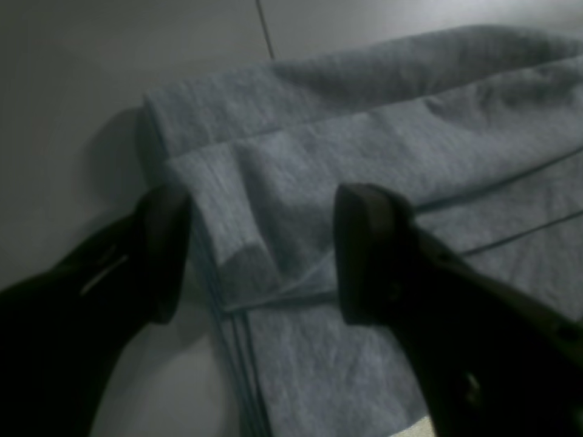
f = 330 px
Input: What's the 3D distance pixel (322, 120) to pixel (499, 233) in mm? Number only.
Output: 139
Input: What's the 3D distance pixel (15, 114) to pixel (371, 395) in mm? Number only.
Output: 213
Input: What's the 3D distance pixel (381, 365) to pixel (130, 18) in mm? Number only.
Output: 208
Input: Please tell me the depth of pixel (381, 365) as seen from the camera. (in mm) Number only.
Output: 186
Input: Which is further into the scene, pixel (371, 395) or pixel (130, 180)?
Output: pixel (371, 395)
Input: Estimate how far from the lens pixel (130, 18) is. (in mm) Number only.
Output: 132
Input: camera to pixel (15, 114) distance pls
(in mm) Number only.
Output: 121
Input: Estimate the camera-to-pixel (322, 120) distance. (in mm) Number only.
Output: 159
